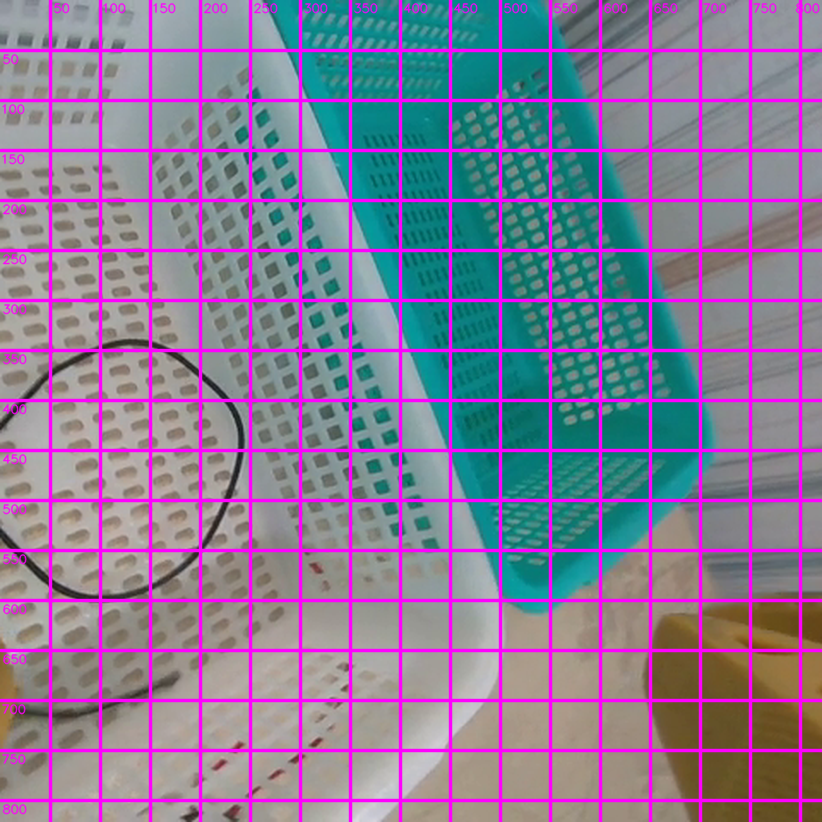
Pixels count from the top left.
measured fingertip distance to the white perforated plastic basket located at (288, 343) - 9.4 inches
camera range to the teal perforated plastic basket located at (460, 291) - 19.6 inches
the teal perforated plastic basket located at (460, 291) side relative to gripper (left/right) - Right
